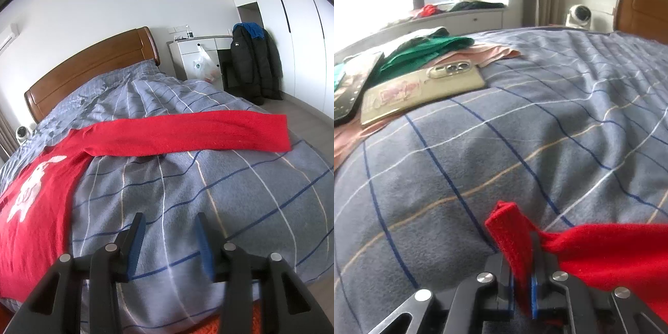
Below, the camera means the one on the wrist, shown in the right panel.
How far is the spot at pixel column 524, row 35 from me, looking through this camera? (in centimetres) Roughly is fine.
41 cm.
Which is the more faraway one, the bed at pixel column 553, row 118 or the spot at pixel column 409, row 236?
The bed at pixel column 553, row 118 is farther.
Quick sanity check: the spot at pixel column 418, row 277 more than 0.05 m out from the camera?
yep
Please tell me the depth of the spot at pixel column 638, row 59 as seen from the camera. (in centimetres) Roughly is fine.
Roughly 46 cm from the viewpoint.
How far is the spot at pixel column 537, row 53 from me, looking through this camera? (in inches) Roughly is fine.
Close to 13 in.
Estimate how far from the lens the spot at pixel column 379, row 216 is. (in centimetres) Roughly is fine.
It's 10 cm away.
